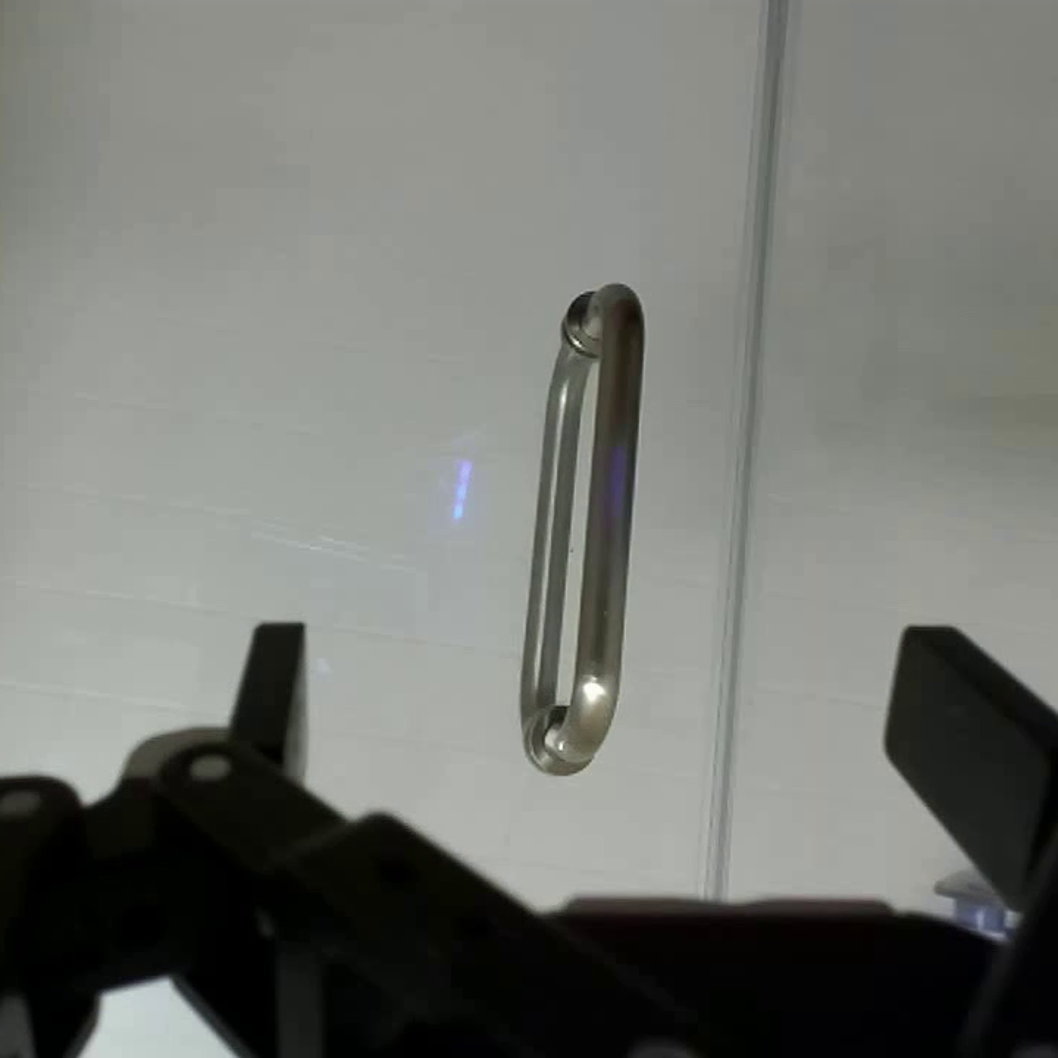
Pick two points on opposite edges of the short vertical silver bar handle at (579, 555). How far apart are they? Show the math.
True size ~ 22.4 cm
Edges: (563, 774), (600, 286)
Apparent size = sqrt((600 - 563)**2 + (774 - 286)**2) = 489 px
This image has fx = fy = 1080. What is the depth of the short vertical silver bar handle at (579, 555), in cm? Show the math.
Distance = focal length * true size / apparent size = 1080 * 22.4 / 489 = 49.5 cm
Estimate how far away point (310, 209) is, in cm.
118.9
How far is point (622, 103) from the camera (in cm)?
121.1
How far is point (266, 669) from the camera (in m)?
0.140
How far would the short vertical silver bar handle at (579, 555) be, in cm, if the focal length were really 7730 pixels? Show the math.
Distance = focal length * true size / apparent size = 7730 * 22.4 / 489 = 354.1 cm
